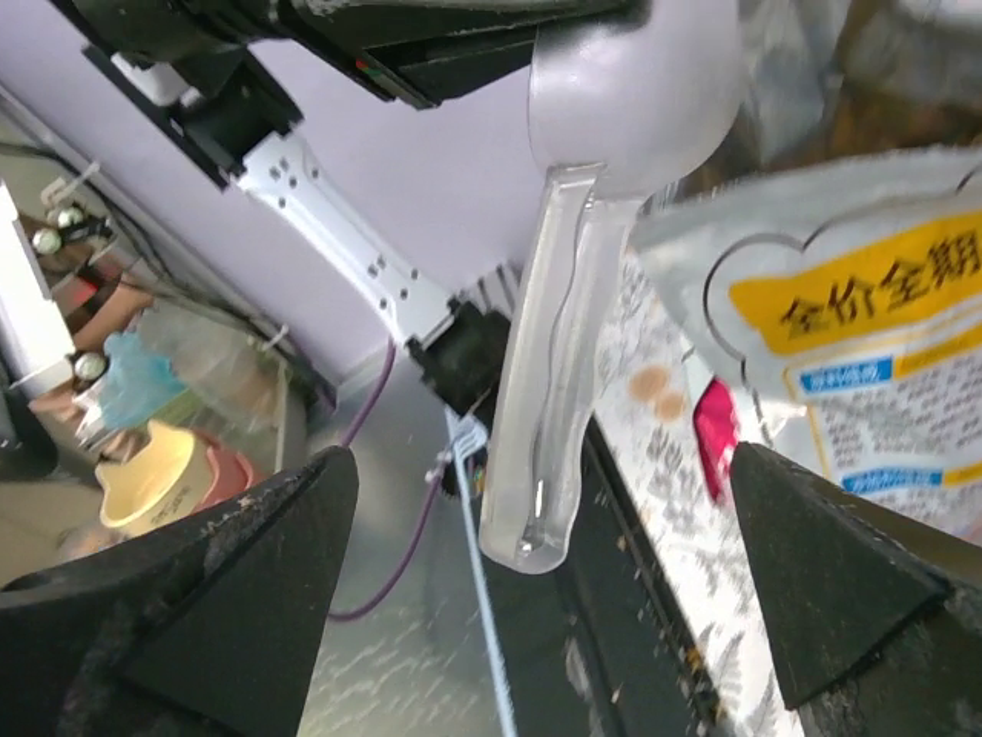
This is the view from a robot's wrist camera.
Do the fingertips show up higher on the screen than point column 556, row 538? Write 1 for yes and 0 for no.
1

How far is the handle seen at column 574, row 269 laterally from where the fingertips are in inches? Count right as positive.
0.3

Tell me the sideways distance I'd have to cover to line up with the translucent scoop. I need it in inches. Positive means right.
0.9

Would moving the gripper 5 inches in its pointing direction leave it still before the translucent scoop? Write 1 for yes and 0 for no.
0

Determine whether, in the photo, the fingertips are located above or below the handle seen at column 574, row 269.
below

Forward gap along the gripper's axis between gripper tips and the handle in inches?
2.4

